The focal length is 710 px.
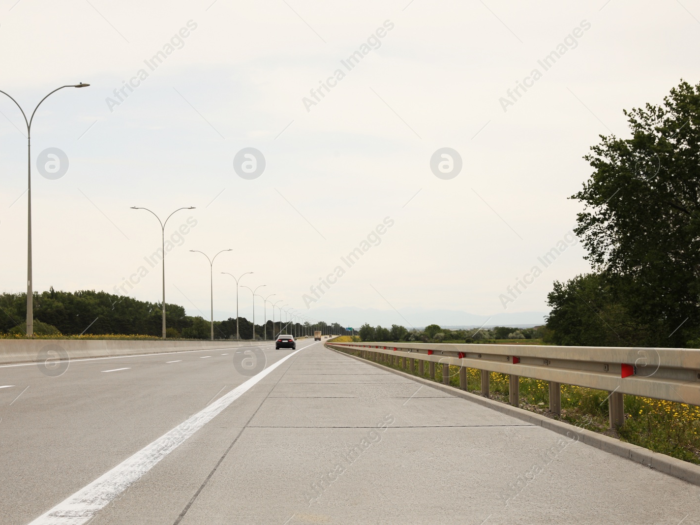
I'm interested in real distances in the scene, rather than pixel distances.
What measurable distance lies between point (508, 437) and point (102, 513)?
4.52 meters

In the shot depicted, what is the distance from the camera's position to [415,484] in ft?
17.6

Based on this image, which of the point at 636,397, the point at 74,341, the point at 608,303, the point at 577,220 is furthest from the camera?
the point at 608,303

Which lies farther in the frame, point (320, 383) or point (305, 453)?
point (320, 383)

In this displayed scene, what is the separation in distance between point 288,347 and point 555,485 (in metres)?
62.6

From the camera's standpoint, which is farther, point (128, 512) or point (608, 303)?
point (608, 303)

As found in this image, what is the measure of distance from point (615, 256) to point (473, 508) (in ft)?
112

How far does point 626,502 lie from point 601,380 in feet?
8.61

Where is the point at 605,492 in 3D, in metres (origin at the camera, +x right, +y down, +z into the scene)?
(1.82, 1.64, 5.09)

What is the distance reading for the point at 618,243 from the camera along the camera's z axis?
3635cm

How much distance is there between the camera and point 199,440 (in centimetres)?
732

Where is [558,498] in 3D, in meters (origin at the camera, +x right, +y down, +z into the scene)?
(1.45, 1.64, 4.98)

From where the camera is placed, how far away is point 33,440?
7.15 meters

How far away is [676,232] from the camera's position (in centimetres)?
3463

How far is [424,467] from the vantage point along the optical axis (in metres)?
6.01

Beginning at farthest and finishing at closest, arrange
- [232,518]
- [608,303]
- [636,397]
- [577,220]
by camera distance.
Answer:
[608,303] > [577,220] > [636,397] > [232,518]

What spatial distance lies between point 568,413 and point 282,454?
4.36 metres

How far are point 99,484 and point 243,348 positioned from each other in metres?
57.2

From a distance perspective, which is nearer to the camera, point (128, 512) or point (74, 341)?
point (128, 512)

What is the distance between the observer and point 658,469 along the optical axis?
5823 millimetres

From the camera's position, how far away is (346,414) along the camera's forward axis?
31.8ft

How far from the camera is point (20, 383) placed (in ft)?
45.9

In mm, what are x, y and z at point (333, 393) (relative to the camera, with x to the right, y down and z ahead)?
(-296, 2387, 12952)
